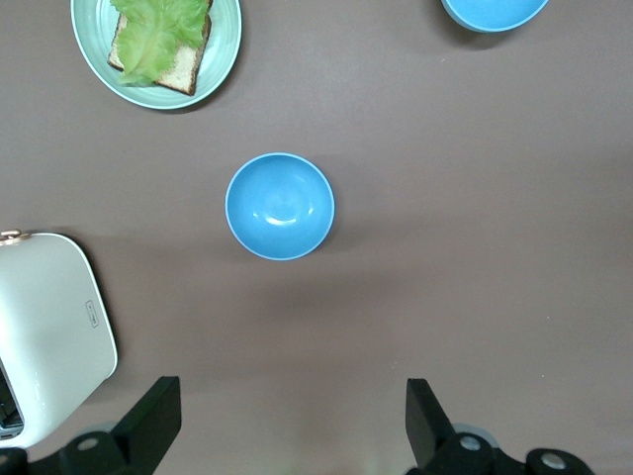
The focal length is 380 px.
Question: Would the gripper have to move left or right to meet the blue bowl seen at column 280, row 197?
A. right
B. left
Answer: B. left

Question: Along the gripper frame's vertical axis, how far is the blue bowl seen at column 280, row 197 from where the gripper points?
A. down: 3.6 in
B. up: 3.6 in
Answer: B. up: 3.6 in

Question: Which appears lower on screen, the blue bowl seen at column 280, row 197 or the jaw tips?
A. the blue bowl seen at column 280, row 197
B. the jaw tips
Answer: B. the jaw tips

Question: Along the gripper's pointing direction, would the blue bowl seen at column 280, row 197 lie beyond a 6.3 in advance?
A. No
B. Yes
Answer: B. Yes

